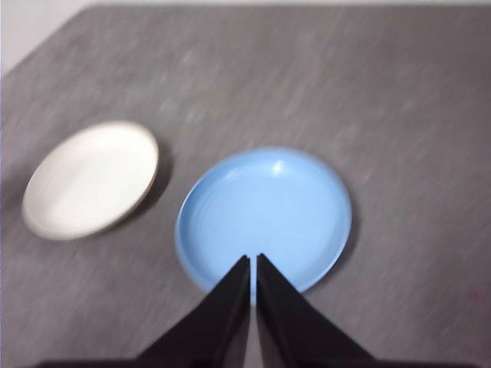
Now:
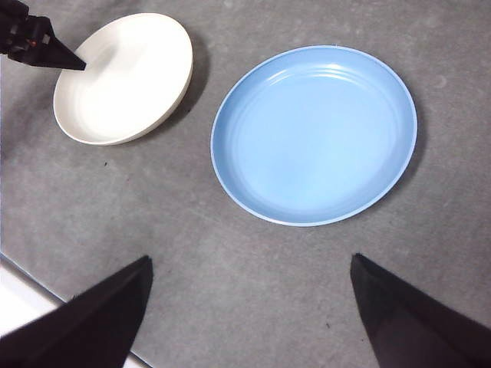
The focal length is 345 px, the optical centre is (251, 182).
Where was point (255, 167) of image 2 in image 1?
[217, 251]
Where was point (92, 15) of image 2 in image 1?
[68, 123]
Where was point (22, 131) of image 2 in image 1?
out of view
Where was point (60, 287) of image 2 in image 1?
out of view
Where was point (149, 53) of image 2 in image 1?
[122, 155]
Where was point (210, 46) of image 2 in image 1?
[174, 150]
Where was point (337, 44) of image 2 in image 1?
[282, 147]
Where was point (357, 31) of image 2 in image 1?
[297, 138]
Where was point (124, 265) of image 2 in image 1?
[88, 357]
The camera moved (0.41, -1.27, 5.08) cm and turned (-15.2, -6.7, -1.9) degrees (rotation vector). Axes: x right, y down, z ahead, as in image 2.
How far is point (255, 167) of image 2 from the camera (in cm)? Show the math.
Same point in image 1: (217, 251)
Lens distortion: small
With the camera's turn undone = (217, 251) rotated by (15.2, 6.7, 1.9) degrees = (257, 158)
Disparity in y = 158 - 167 = -9 px, too small to triangulate
Depth ≈ 36.4 cm
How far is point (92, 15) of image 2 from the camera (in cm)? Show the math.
Same point in image 1: (68, 123)
Lens distortion: small
With the camera's turn undone = (68, 123) rotated by (15.2, 6.7, 1.9) degrees = (108, 22)
Disparity in x = 108 - 92 = 16 px
Pixels from centre = 108 - 251 = -143 px
Depth = (focal length · move right - pixels from centre · move ahead) / disparity = (345 · 0.41 - (-143) · 5.08) / 16 = (141.45 - (-726.44)) / 16 = 867.89 / 16 = 54.2 cm
